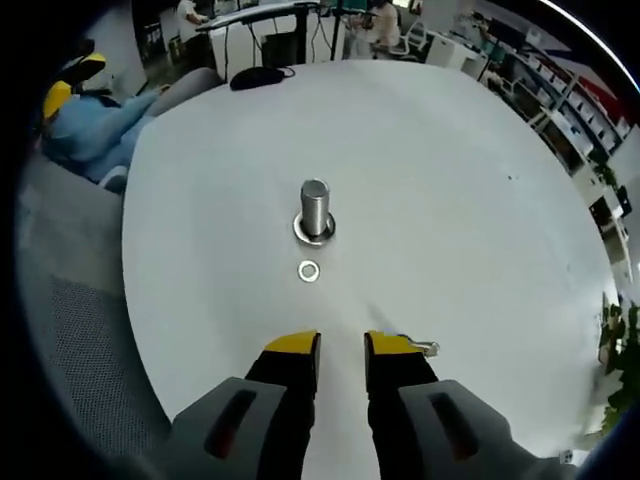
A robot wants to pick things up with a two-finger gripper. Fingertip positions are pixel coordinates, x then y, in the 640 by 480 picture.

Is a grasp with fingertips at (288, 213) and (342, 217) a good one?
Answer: Yes

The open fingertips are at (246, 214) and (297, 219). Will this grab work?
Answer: No

